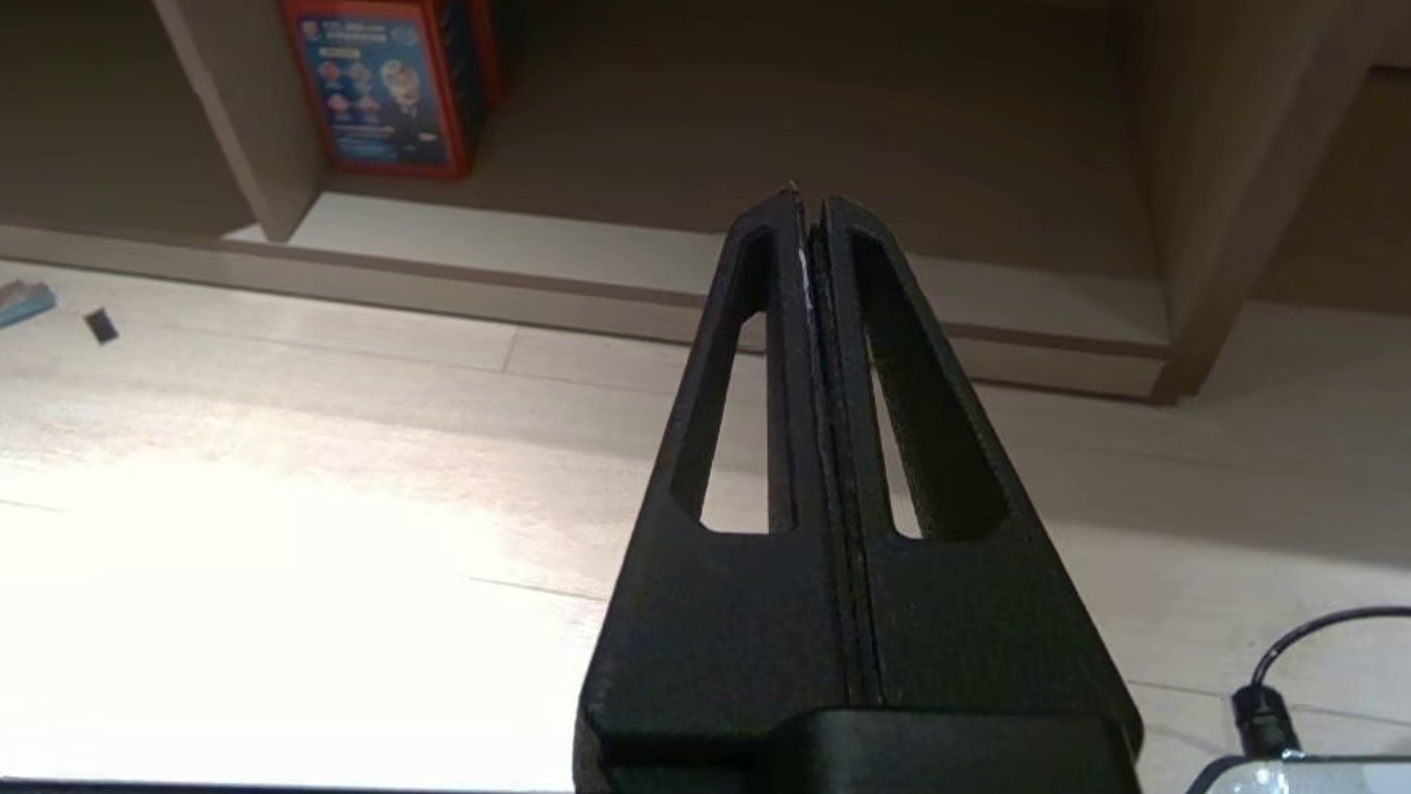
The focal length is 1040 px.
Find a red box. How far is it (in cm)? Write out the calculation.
Pixel: (378, 18)
Edge pixels: (306, 83), (473, 55)
Apparent size = √((473 − 306)² + (83 − 55)²) = 169 px
Physical size ≈ 15.4 cm
Depth = focal length × physical size ÷ apparent size = 1040 × 15.4 ÷ 169 = 94.8 cm
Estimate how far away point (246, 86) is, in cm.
87.1
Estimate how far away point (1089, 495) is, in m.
0.847
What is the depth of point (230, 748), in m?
0.720
